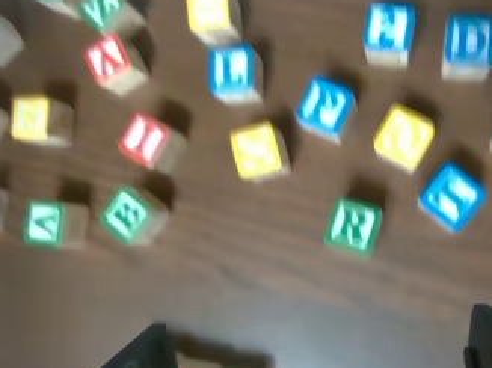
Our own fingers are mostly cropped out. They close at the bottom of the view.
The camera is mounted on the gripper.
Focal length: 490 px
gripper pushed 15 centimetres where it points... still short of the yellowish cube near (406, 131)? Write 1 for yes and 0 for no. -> 1
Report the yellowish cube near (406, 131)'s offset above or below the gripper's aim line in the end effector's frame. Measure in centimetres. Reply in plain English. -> The up/down offset of the yellowish cube near (406, 131) from the tool axis, in the tool frame, is 3.3 centimetres down.
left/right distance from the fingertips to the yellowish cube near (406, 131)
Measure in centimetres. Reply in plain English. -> The arm's lateral step to align the jaws with the yellowish cube near (406, 131) is 6.2 centimetres right.
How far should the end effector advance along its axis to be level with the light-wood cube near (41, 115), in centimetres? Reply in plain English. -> Depth-wise, along the approach, the light-wood cube near (41, 115) lies in front of the fingers by 27.6 centimetres.
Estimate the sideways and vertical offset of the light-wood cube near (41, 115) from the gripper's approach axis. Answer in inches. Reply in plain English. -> To center the light-wood cube near (41, 115) on the tool axis, the gripper moves 7.9 inches left and 1.5 inches down.
